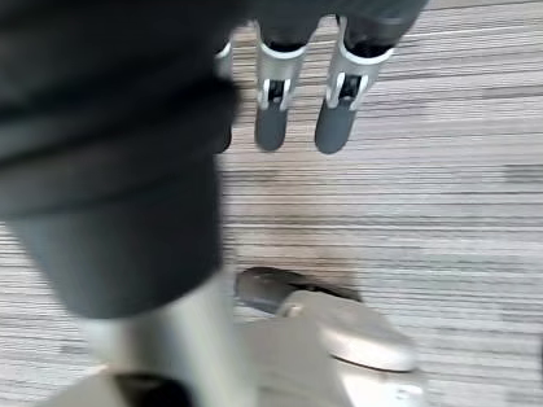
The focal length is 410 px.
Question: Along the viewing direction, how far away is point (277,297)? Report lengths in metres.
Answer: 0.561 m

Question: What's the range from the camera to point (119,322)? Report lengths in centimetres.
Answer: 6.6 cm

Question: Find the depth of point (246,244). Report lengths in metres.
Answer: 0.616 m

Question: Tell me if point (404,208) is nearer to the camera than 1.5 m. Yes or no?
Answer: Yes

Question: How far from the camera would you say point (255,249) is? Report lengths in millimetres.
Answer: 615 mm

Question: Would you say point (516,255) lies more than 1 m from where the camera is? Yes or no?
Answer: No

